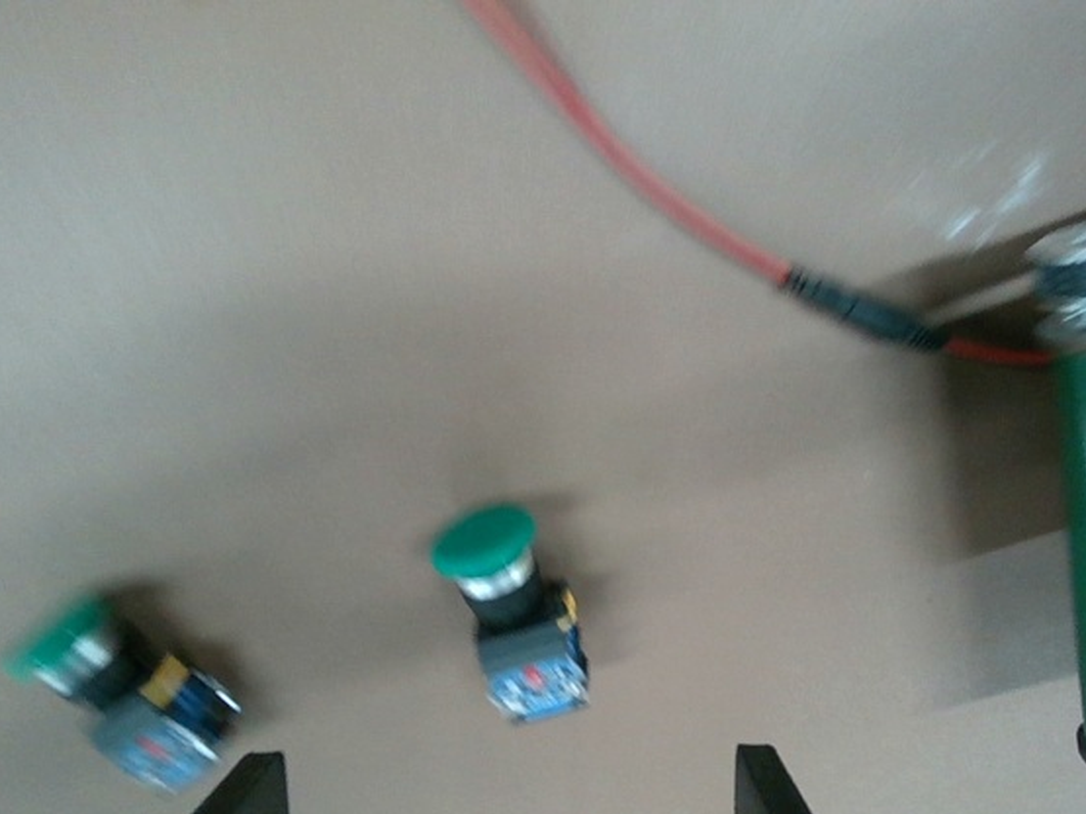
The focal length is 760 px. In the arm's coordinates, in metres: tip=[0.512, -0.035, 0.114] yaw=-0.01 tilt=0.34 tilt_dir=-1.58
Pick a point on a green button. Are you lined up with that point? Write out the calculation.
Green button: at (486, 539)
Going straight down, the gripper lands at: (532, 527)
Offset right in the picture: about -0.016 m
Offset up in the picture: about -0.003 m
Picture right, in the arm's axes = (cos(yaw), sin(yaw)) = (cos(-0.01), sin(-0.01)) = (1.000, -0.010)
Picture up, in the arm's axes = (-sin(yaw), cos(yaw)) = (0.010, 1.000)
Move = offset right * picture right + offset up * picture up = -0.016 * (1.000, -0.010) + (-0.003) * (0.010, 1.000) = (-0.016, -0.003) m
New position = tip + move = (0.512, -0.035) + (-0.016, -0.003) = (0.496, -0.038) m
Length of the move = sqrt((-0.016)^2 + (-0.003)^2) = 0.016 m
Lined up (within 0.02 m)? 0.016 < 0.02, so yes
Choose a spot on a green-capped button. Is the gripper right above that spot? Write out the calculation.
Green-capped button: at (42, 654)
Going straight down, the gripper lands at: (532, 527)
Offset right in the picture: about -0.178 m
Offset up in the picture: about -0.041 m
Picture right, in the arm's axes = (cos(yaw), sin(yaw)) = (cos(-0.01), sin(-0.01)) = (1.000, -0.010)
Picture up, in the arm's axes = (-sin(yaw), cos(yaw)) = (0.010, 1.000)
Move = offset right * picture right + offset up * picture up = -0.178 * (1.000, -0.010) + (-0.041) * (0.010, 1.000) = (-0.178, -0.039) m
New position = tip + move = (0.512, -0.035) + (-0.178, -0.039) = (0.334, -0.074) m
Length of the move = sqrt((-0.178)^2 + (-0.039)^2) = 0.182 m
Lined up (within 0.02 m)? 0.182 >= 0.02, so no
